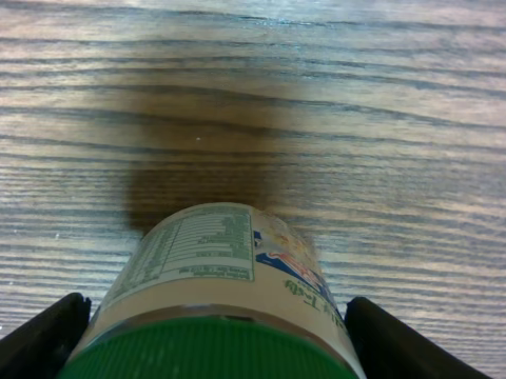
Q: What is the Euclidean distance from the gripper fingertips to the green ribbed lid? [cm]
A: 3.9 cm.
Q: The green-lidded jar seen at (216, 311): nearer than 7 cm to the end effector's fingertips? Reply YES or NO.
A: YES.
